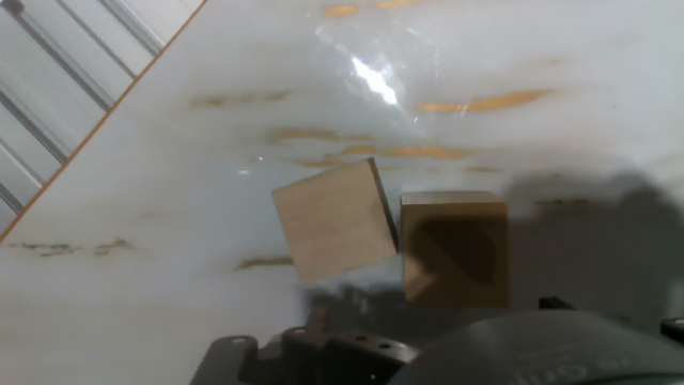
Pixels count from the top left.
From this photo, how wide is the block at (333, 209), in millimetres? -> 51 mm
the depth at the block at (333, 209), in millimetres? -> 231 mm
